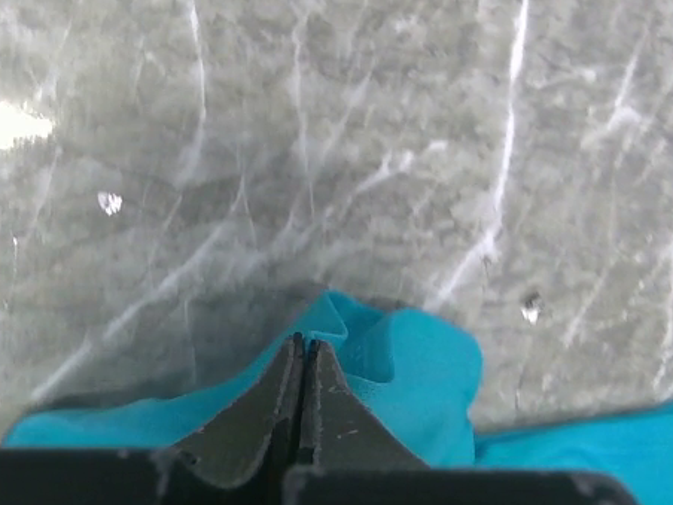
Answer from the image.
distance camera the surface at x=93, y=46
(Unit: centimeters) Leave out the unit.
17.3

distance camera the surface at x=584, y=46
(Unit: centimeters) Leave out the unit.
24.5

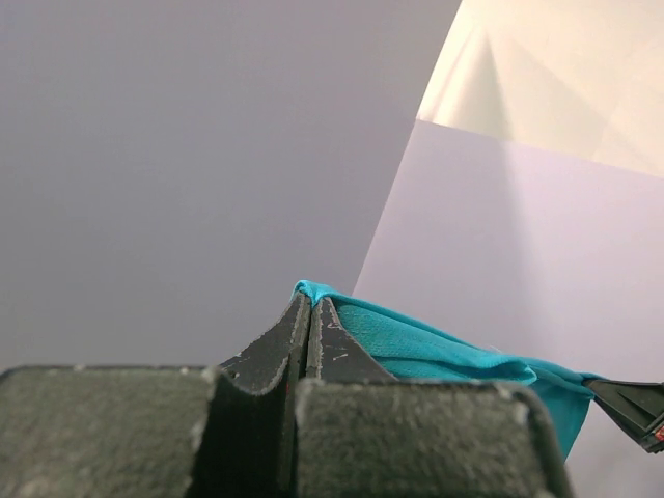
distance camera the surface at x=288, y=288
(Unit: centimeters) Leave out the unit.
100.9

distance camera the surface at x=590, y=186
(Unit: centimeters) Leave out the unit.
78.6

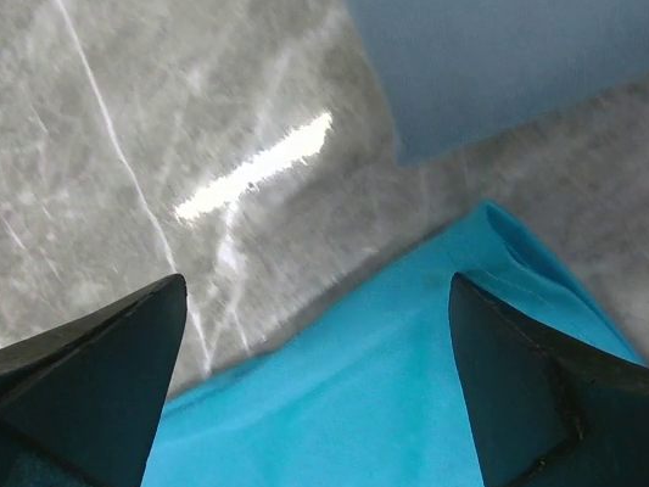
distance camera the surface at x=578, y=279
(Unit: centimeters) Leave out the unit.
15.1

distance camera the surface at x=272, y=376
(Unit: centimeters) Leave out the unit.
20.0

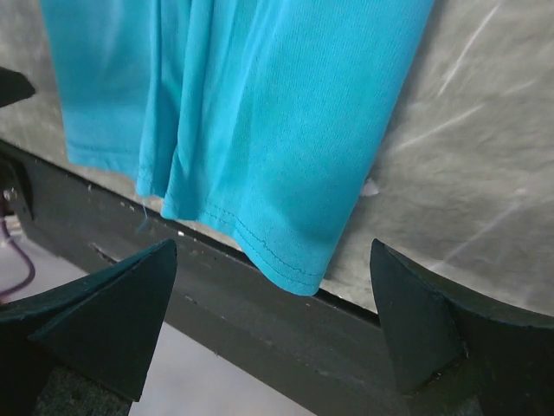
distance camera the surface at x=526, y=268
(Unit: centimeters) Leave out the unit.
13.5

distance camera the surface at x=467, y=248
(Unit: centimeters) Leave out the unit.
14.4

